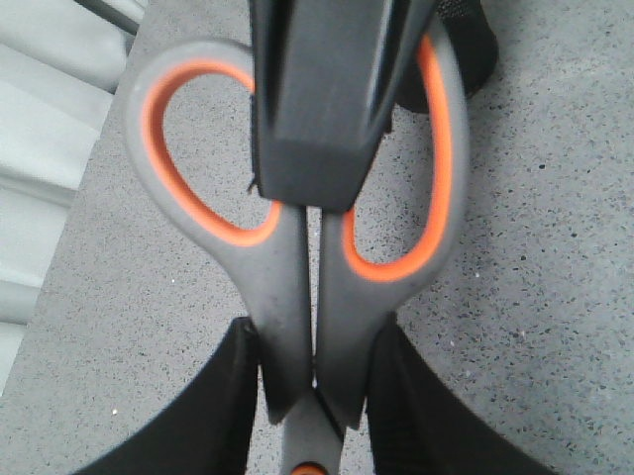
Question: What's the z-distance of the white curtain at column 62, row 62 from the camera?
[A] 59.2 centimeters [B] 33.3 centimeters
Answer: A

